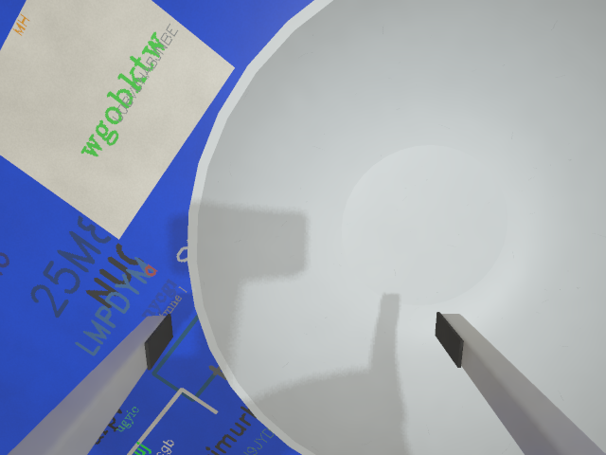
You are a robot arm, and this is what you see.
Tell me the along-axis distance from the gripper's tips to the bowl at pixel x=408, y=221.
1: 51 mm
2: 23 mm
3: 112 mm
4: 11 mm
1
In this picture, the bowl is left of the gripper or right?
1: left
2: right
2
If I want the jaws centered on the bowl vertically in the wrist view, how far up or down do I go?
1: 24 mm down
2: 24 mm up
2
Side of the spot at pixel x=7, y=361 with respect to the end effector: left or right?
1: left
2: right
1
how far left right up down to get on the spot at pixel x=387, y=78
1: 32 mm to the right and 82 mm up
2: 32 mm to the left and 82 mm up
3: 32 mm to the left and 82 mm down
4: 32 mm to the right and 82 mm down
1
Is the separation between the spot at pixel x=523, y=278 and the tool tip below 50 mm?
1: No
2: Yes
1
